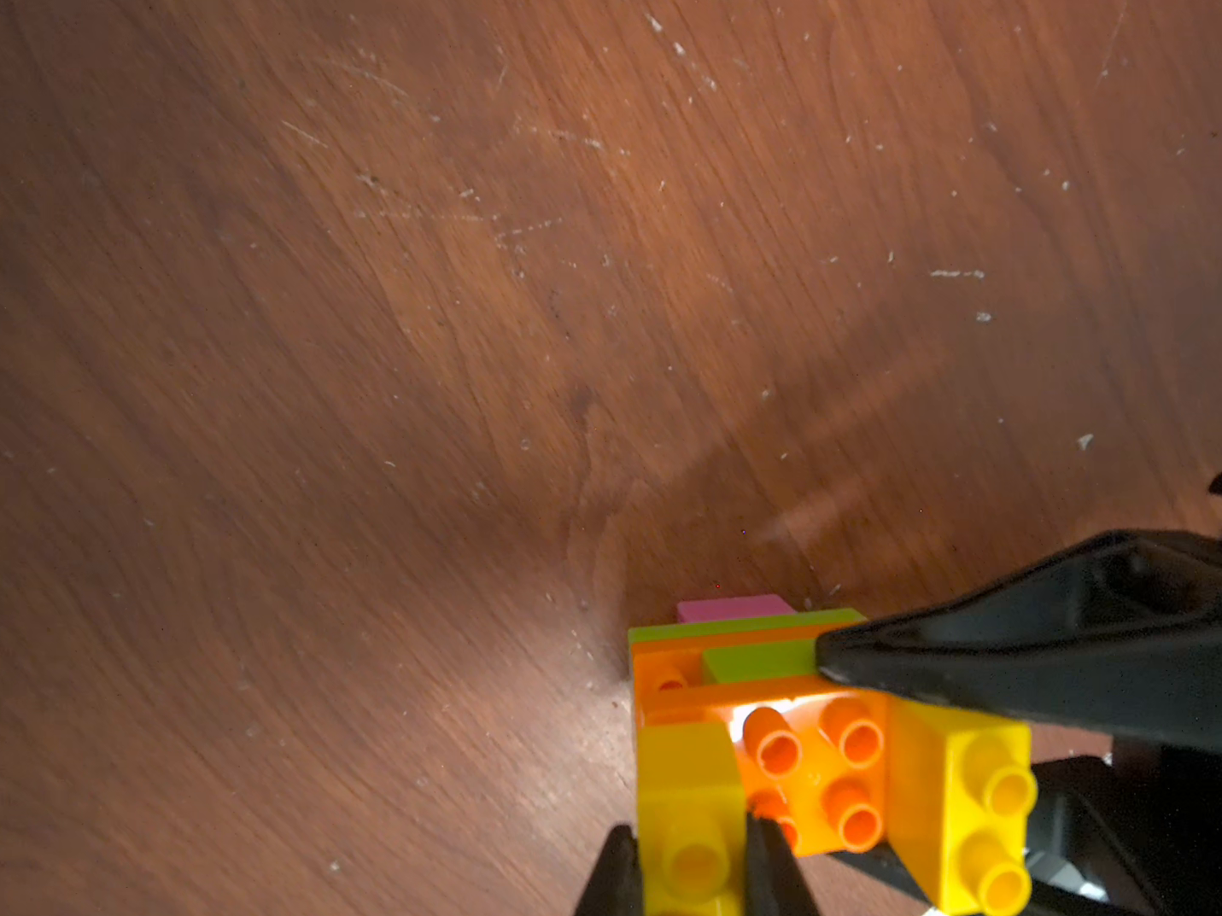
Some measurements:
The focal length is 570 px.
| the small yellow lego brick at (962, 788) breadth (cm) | 2.5 |
